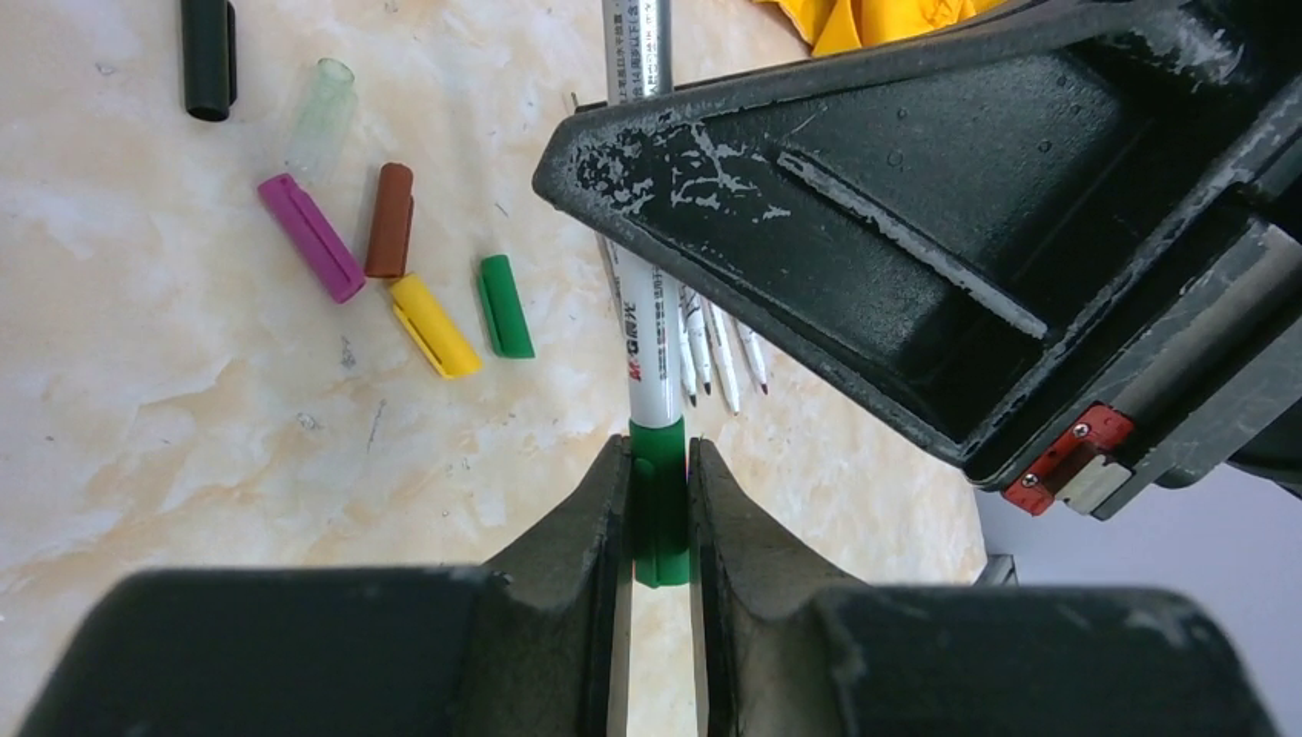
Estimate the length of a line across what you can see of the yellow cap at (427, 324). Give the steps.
Actual size: about 3.9 cm
Edge pixels: (396, 282), (465, 375)
Size in pixels = sqrt((465 - 396)^2 + (375 - 282)^2) = 116 px
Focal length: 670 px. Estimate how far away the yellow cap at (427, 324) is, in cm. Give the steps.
Depth = focal length * actual size / size in pixels = 670 * 3.9 / 116 = 22.5 cm
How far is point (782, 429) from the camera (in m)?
0.416
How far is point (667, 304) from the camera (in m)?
0.118
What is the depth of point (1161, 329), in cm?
8.7
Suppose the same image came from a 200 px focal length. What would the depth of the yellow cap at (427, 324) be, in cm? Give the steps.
Depth = focal length * actual size / size in pixels = 200 * 3.9 / 116 = 6.7 cm
